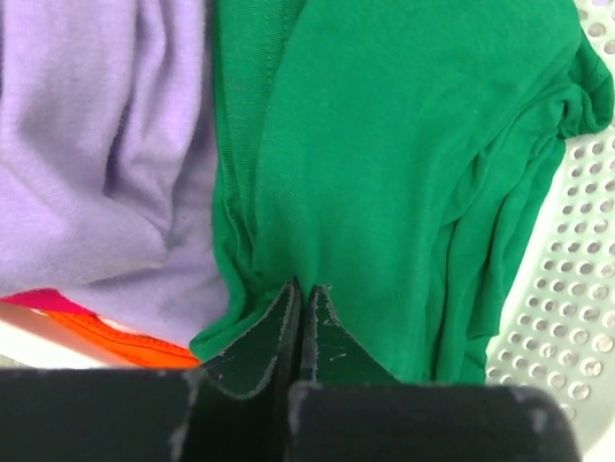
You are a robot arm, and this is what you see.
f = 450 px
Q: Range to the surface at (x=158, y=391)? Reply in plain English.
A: From the viewpoint of this photo, the surface at (x=158, y=391) is 3.3 centimetres away.
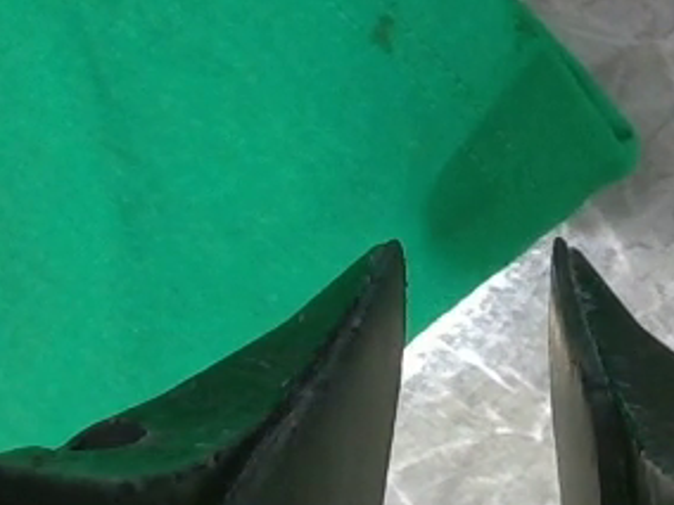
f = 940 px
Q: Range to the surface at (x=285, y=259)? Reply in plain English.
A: From the viewpoint of this photo, the surface at (x=285, y=259) is 17.4 centimetres away.
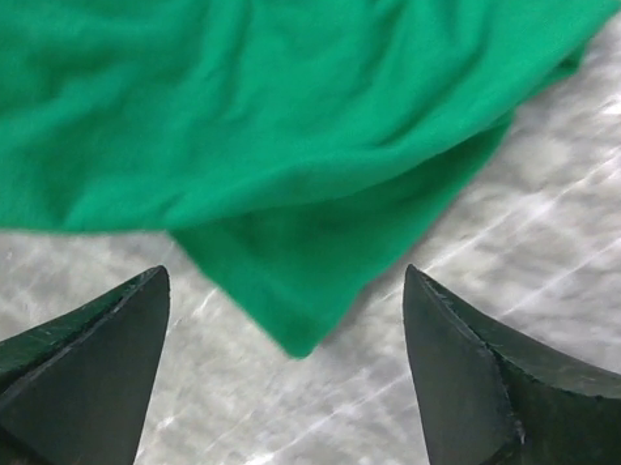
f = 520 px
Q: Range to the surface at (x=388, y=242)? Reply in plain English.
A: From the viewpoint of this photo, the surface at (x=388, y=242) is 19.7 centimetres away.
